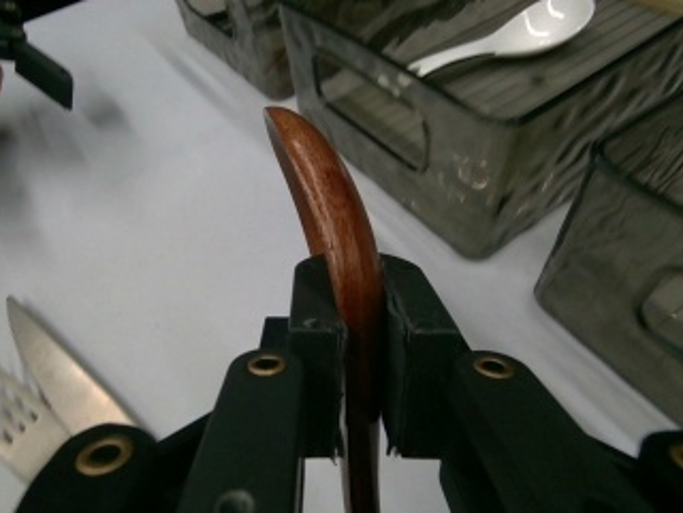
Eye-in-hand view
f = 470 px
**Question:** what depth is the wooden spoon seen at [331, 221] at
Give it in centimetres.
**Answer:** approximately 8.6 cm

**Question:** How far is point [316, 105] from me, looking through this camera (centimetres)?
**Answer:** approximately 25.6 cm

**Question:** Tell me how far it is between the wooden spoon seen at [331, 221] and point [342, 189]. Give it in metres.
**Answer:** approximately 0.007 m

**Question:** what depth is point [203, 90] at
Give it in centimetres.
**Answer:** approximately 32.8 cm

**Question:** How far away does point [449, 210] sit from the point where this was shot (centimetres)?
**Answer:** approximately 20.5 cm

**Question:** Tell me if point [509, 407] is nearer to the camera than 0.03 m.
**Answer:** no

